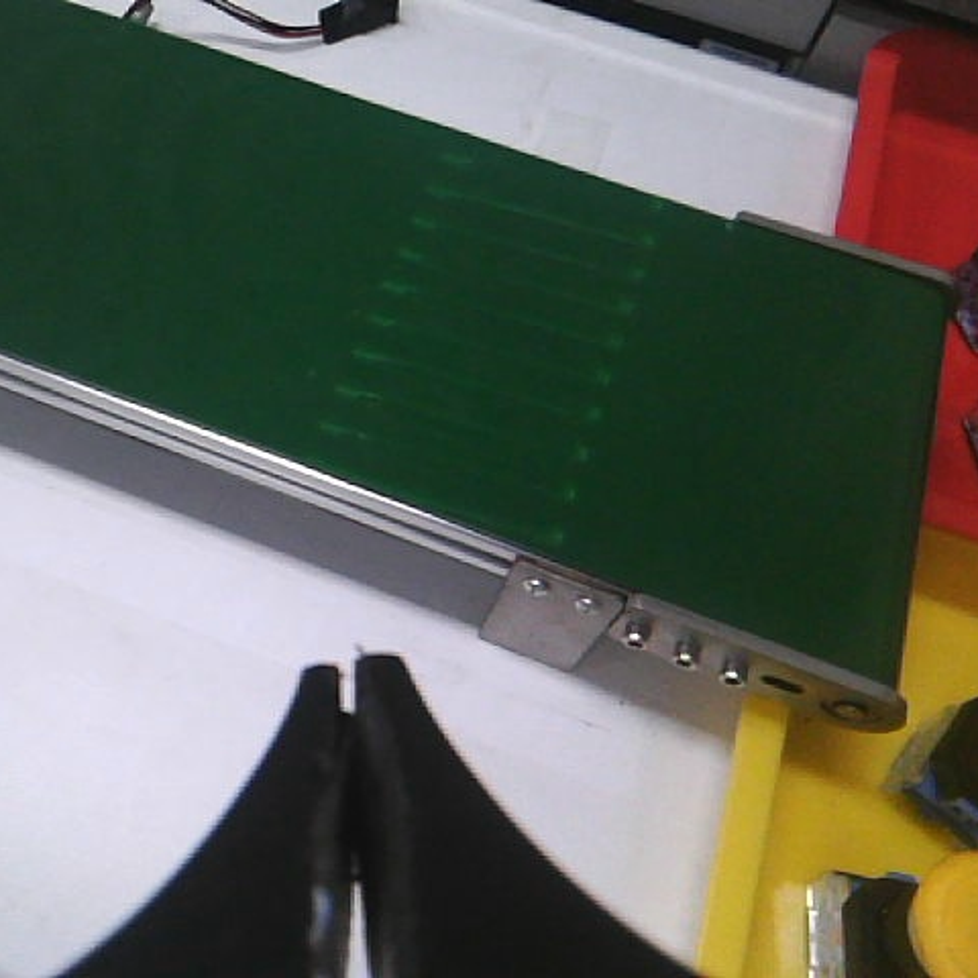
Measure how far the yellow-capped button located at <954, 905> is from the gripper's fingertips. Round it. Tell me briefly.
Around 21 centimeters, I'd say.
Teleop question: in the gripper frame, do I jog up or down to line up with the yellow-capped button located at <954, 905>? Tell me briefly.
It's down in the gripper's frame.
